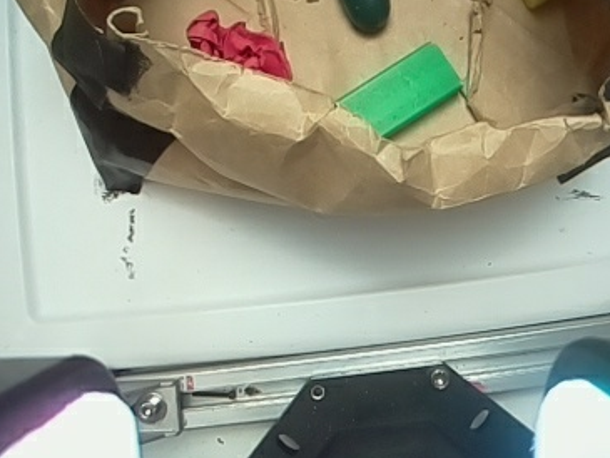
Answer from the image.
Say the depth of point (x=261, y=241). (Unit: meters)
0.296 meters
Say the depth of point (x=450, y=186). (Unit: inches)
7.6 inches
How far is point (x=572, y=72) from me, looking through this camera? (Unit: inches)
11.2 inches
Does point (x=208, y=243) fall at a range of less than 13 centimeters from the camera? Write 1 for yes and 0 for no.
0
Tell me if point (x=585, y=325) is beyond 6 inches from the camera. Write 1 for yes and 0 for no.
1
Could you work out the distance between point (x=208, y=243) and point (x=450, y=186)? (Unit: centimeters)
14.9 centimeters
